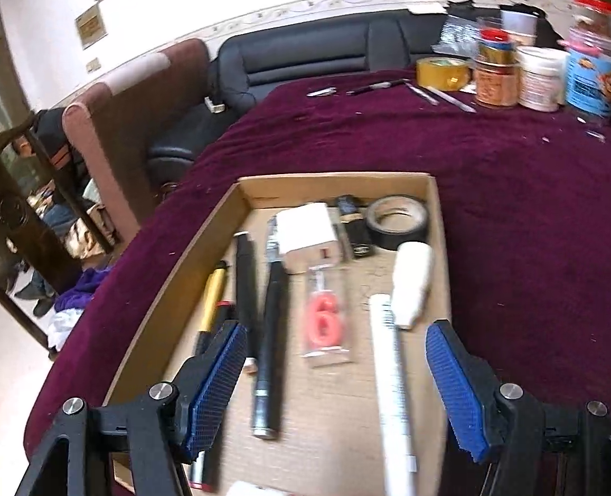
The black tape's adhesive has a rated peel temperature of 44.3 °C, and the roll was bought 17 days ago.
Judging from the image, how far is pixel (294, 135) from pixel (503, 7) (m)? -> 1.550 meters
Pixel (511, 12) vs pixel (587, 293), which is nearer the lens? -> pixel (587, 293)
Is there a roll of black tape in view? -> Yes, there is.
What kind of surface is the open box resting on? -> A table covered with a dark maroon cloth
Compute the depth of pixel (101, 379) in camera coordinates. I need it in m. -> 0.227 meters
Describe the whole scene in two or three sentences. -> An open cardboard box holding pens or markers, a roll of black tape, a pink number 6 in clear packaging and other small items sits on a table with a dark maroon cloth. Jars, a roll of yellowish tape and a few pens are at the far end of the table, with a black sofa behind. Two gripper fingers with blue pads reach in from the bottom of the view.
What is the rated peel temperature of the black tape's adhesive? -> The rated peel temperature of the adhesive is 44.3 °C.
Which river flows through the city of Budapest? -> The Danube
